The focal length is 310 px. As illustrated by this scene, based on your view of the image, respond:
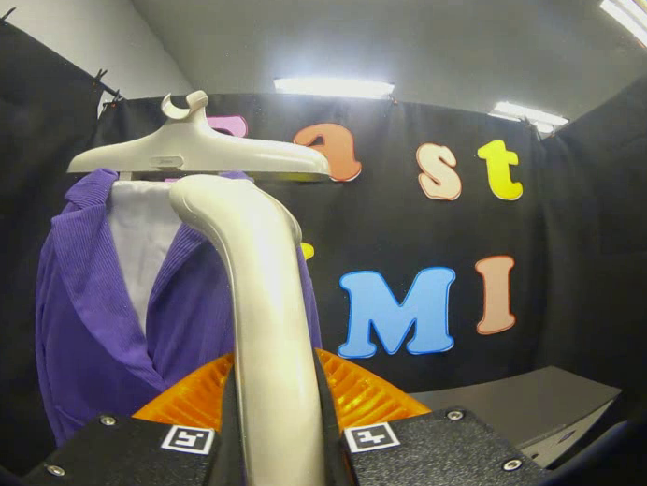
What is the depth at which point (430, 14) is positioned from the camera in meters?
1.693

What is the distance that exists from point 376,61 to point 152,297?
10.175ft

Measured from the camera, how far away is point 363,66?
8.482ft

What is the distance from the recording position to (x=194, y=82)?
112.49 inches

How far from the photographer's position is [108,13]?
116.5 centimetres

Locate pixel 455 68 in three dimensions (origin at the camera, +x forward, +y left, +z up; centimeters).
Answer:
(238.5, -141.4, 190.9)

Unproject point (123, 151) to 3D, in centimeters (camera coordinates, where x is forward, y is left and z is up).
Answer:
(33.7, 27.0, 14.2)

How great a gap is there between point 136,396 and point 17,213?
30.75 inches

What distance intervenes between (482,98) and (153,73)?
3.440 metres

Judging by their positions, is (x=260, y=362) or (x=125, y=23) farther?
(x=125, y=23)

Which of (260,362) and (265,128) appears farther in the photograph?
(265,128)

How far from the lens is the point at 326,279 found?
2.790 ft

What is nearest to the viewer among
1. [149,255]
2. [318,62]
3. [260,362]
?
[260,362]

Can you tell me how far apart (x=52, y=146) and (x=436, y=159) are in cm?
131.7

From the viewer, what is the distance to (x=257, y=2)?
1694mm

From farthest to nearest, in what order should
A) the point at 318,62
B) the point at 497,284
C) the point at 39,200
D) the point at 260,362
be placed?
the point at 318,62 > the point at 497,284 > the point at 39,200 > the point at 260,362

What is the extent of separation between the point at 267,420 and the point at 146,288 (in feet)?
0.855

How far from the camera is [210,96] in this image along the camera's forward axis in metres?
0.894

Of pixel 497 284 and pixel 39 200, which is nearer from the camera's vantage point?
pixel 39 200

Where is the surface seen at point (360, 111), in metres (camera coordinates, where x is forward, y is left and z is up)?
(0.985, -0.145, 0.521)

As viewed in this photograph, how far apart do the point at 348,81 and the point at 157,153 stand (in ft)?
10.359

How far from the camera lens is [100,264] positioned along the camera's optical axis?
265 mm

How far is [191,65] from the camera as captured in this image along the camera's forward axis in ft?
8.267
